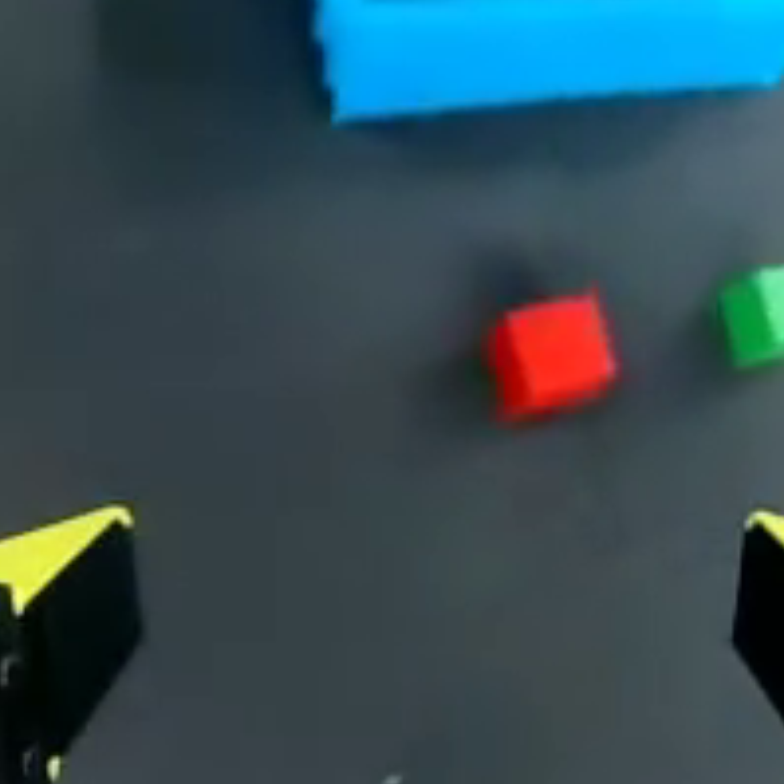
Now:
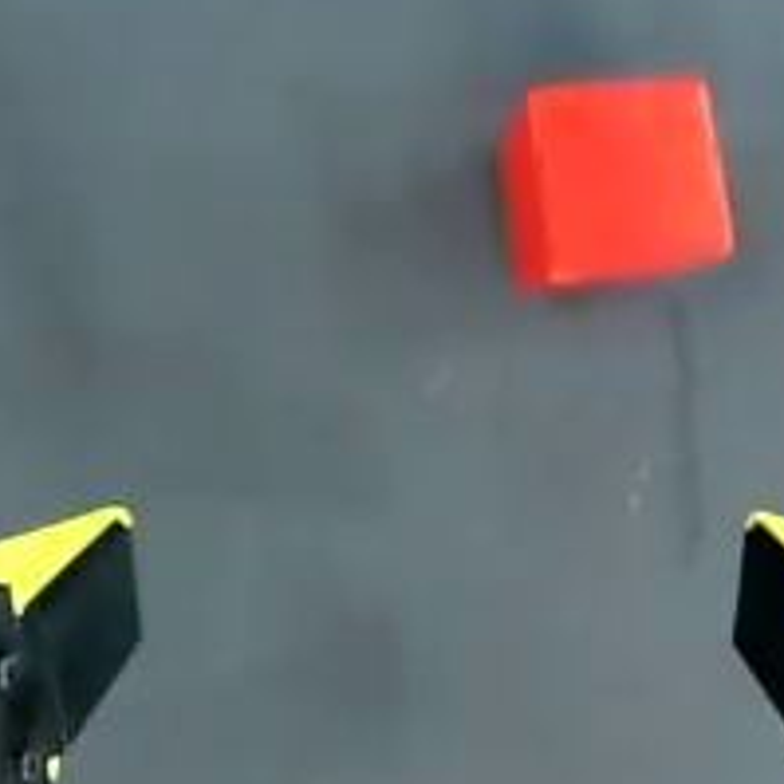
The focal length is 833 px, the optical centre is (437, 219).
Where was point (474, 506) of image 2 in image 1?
[500, 532]
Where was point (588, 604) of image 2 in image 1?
[570, 579]
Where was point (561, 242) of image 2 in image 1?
[529, 385]
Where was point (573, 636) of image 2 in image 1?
[565, 598]
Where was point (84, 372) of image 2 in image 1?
[282, 487]
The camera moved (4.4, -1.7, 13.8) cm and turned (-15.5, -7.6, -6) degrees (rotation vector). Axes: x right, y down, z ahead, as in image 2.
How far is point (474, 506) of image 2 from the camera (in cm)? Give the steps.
Same point in image 1: (500, 532)
Lens distortion: too large to triangulate
Estimated depth ≈ 14.3 cm
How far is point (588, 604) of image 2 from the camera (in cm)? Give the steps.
Same point in image 1: (570, 579)
Lens distortion: too large to triangulate
Estimated depth ≈ 14.2 cm
